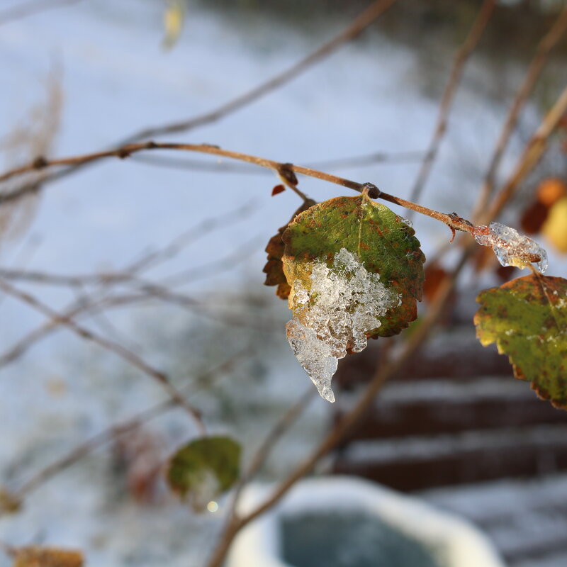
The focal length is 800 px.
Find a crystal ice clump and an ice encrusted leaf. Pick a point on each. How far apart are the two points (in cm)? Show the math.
Crystal ice clump: at (334, 315), depth: about 13.9 cm
Ice encrusted leaf: at (347, 281), depth: about 14.0 cm
Offset across the image: about 0.6 cm
Depth offset = 14.0 - 13.9 = 0.1 cm
Straight-line distance = sqrt(offset across the image^2 + depth offset^2) = sqrt(0.6^2 + 0.1^2) = 0.6 cm
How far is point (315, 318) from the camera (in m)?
0.139
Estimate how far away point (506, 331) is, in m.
0.151
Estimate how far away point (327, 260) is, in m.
0.142
